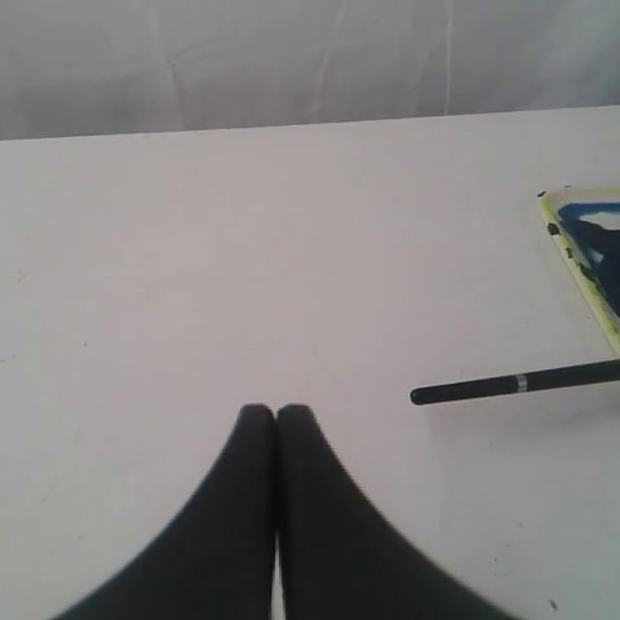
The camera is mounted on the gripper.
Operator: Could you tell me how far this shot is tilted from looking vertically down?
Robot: 53°.
